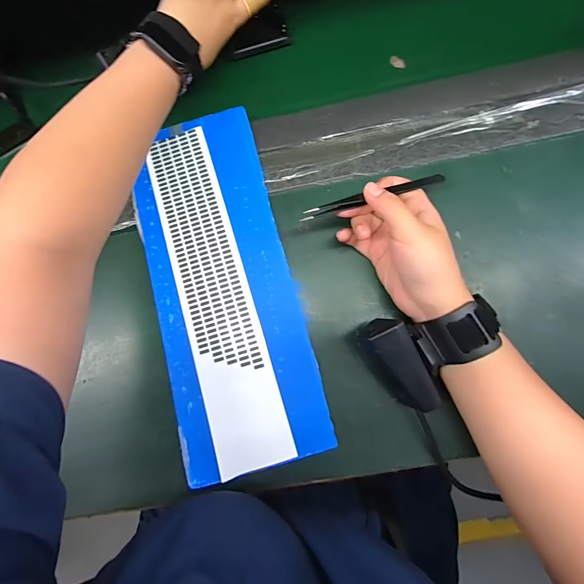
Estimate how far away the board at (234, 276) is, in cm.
30.9
